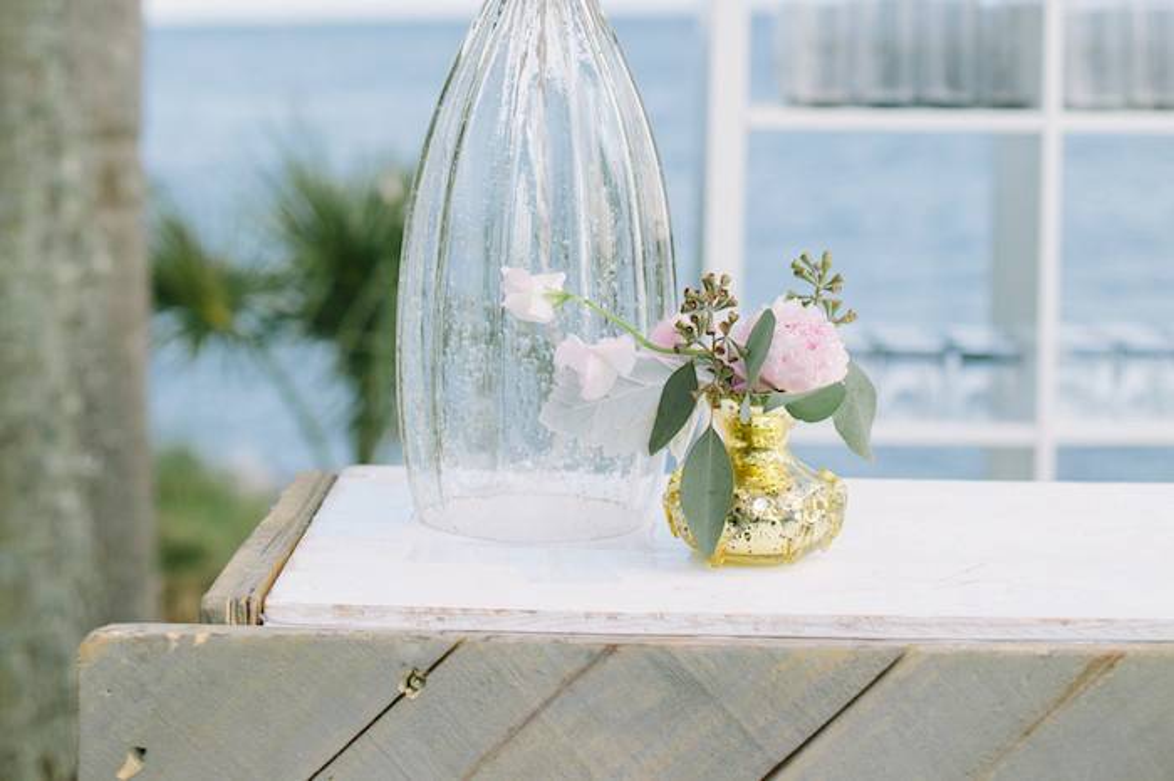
Edge to edge, the floral arrangement at column 703, row 377 spans 0.16 m.
The gold mercury glass vase at column 767, row 495 is approximately 0.09 m in width.
